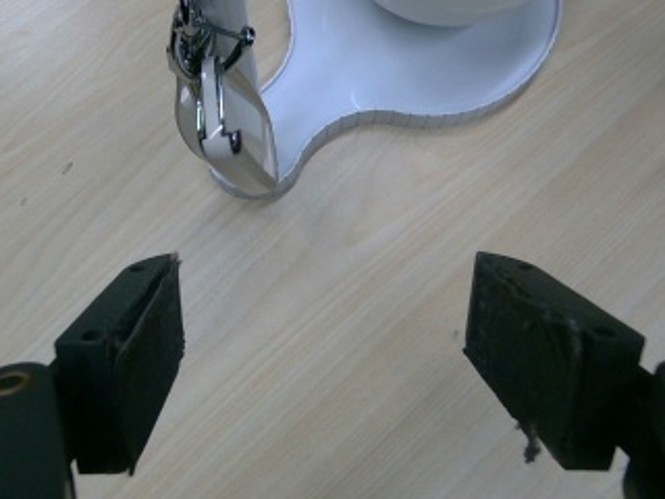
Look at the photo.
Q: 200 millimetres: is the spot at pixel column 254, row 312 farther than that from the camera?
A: yes
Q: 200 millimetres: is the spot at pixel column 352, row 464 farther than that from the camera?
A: yes
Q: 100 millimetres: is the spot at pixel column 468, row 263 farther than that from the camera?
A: yes
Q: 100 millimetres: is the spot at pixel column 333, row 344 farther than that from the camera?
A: yes
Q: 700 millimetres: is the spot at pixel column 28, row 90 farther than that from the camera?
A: no
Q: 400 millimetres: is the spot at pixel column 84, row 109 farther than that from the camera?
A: no
